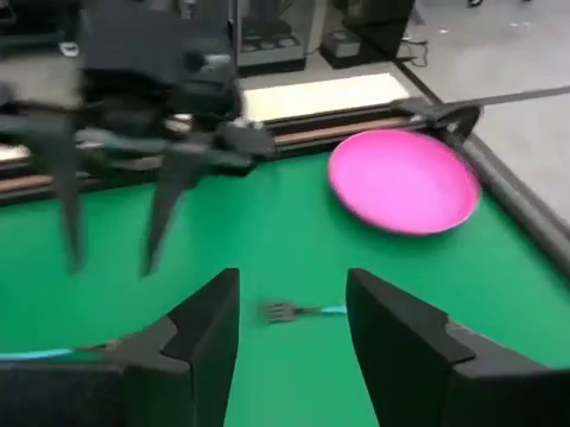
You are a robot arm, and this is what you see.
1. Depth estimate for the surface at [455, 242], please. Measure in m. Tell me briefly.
Looks like 0.505 m.
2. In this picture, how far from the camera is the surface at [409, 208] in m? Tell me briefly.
Maybe 0.523 m.
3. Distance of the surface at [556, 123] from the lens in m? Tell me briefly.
I'd estimate 2.214 m.
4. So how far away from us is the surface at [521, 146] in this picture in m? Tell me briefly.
Estimated at 2.059 m.
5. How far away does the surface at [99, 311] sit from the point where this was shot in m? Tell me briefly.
Approximately 0.394 m.
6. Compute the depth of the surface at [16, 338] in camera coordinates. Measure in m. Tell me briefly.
0.366 m.
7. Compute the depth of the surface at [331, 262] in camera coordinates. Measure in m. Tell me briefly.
Somewhere near 0.465 m.
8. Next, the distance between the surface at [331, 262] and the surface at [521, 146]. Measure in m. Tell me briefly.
About 2.017 m.
